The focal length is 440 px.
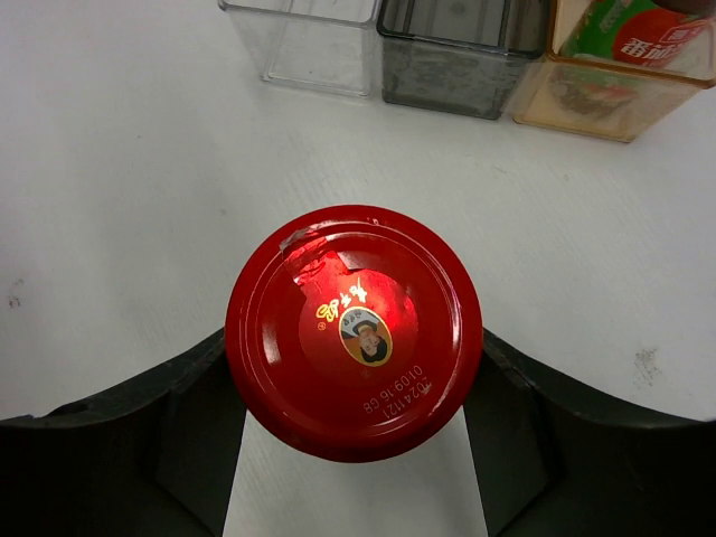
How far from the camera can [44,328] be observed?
0.812ft

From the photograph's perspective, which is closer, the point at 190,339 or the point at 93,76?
the point at 190,339

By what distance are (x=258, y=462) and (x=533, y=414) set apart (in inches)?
7.40

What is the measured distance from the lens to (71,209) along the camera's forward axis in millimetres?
262

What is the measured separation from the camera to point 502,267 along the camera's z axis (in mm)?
248

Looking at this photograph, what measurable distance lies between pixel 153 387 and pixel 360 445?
1.87 inches

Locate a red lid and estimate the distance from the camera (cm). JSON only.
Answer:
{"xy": [355, 329], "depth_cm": 10.7}

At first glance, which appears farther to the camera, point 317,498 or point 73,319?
point 73,319

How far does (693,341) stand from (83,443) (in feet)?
0.93

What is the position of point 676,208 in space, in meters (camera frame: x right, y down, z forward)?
(0.187, -0.034, 0.253)

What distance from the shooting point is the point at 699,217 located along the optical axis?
0.25 metres

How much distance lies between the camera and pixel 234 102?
27.5 cm

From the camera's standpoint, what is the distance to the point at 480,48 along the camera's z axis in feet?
0.67

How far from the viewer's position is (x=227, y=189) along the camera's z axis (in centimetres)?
26.3

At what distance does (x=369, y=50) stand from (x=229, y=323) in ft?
0.57

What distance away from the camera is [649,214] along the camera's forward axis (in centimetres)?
25.2

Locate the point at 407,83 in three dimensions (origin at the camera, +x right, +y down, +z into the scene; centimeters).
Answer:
(3.0, -10.3, 24.6)

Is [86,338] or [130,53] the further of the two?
[130,53]
